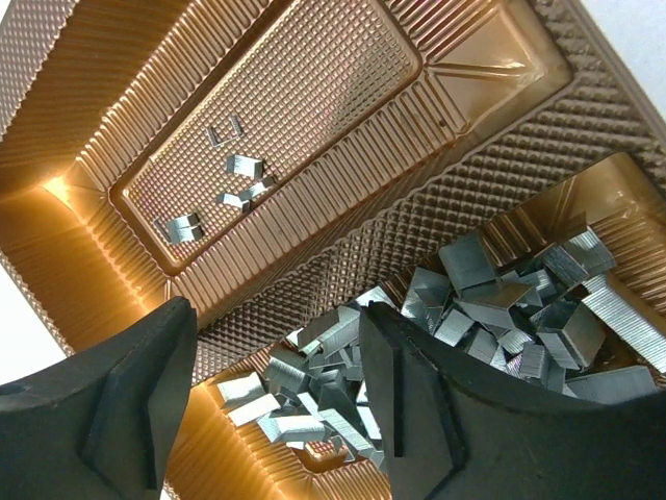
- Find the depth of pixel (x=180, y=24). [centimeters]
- 15.8 cm
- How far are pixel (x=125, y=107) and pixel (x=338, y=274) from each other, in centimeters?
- 12.5 cm
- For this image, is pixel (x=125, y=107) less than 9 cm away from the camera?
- No
